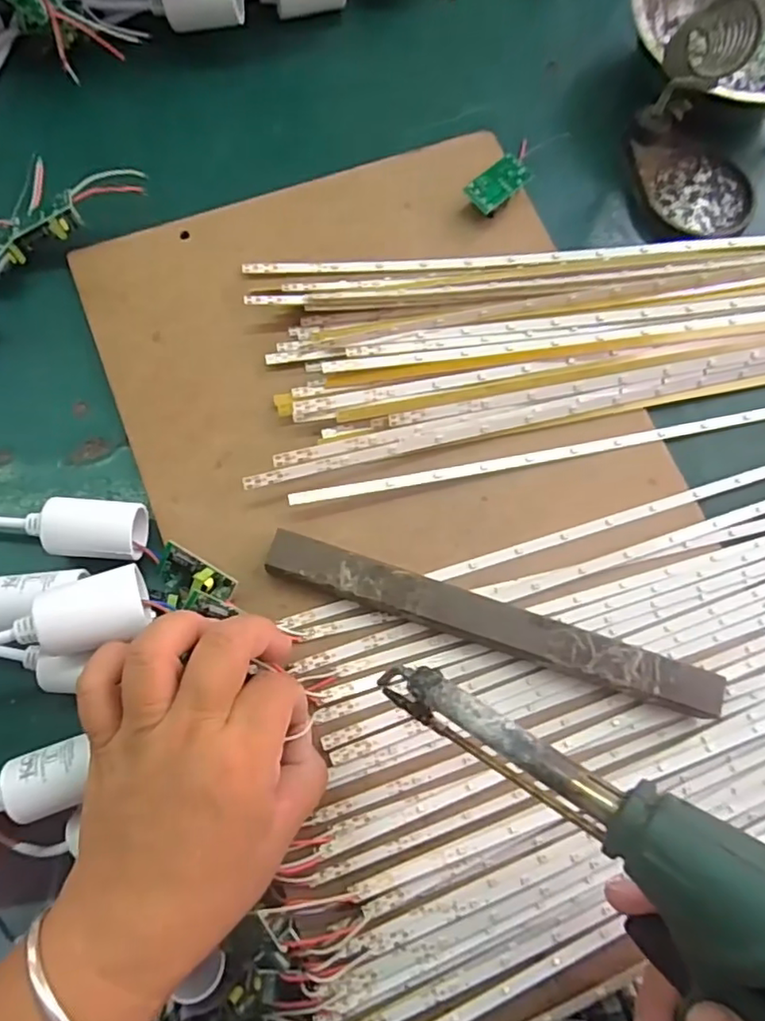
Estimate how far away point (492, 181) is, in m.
0.337
